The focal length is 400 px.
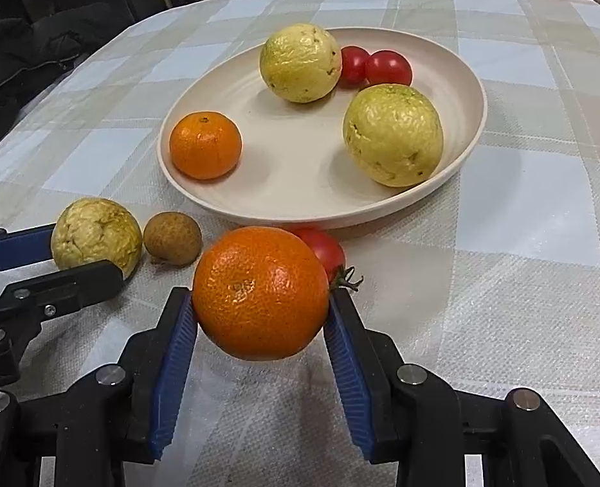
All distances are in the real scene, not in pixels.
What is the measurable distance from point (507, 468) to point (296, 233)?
133 millimetres

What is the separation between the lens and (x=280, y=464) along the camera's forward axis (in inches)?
5.35

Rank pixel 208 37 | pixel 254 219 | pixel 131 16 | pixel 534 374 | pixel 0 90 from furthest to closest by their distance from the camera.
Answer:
pixel 131 16 → pixel 0 90 → pixel 208 37 → pixel 254 219 → pixel 534 374

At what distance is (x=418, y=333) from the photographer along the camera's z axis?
0.160m

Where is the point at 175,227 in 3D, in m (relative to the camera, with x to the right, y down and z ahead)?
(-0.061, -0.008, 0.189)

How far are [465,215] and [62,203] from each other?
274mm

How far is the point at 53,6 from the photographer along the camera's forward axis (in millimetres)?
2220

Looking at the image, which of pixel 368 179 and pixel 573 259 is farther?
pixel 368 179

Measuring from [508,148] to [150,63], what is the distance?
37.2cm

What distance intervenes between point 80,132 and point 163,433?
0.344 meters

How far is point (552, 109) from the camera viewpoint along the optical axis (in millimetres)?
229

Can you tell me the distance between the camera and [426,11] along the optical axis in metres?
0.358

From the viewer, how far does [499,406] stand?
0.252 feet

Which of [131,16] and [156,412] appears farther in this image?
[131,16]

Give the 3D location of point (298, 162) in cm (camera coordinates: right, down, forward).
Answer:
(0.0, -4.9, 23.5)

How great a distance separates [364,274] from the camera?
0.183 meters

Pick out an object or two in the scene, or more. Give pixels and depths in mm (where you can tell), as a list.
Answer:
- bright orange mandarin [262, 292]: 110 mm
- red tomato [324, 252]

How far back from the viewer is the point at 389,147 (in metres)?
0.179
